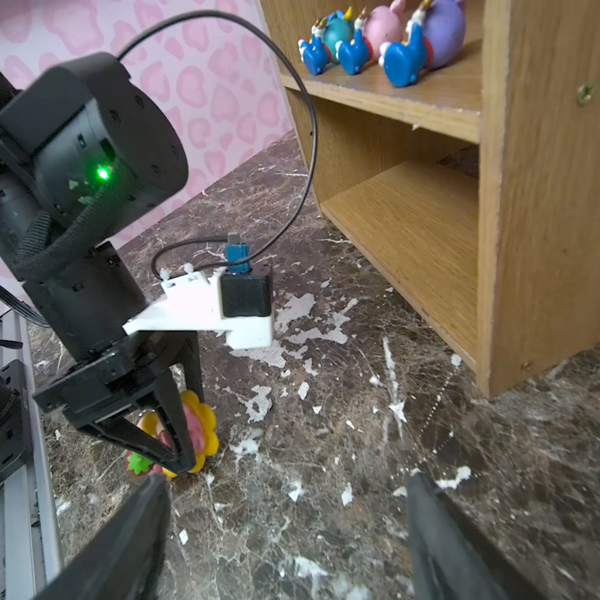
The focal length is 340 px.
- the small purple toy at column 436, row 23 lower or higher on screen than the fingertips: higher
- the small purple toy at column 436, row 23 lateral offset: right: 7.4 cm
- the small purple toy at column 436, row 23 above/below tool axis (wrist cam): up: 12.9 cm
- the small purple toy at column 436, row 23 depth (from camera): 16.7 cm
